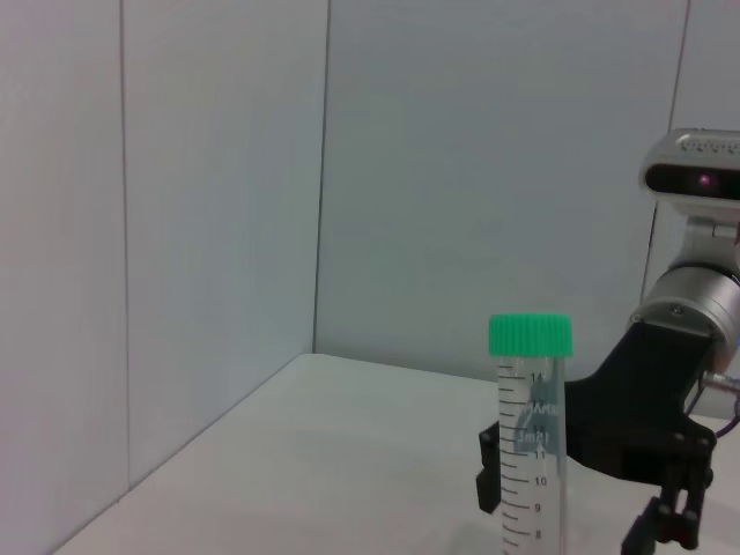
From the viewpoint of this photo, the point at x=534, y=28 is 71 centimetres away.
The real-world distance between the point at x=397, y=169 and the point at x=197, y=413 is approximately 35 centimetres.
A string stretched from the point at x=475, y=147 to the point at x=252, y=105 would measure 26 centimetres.
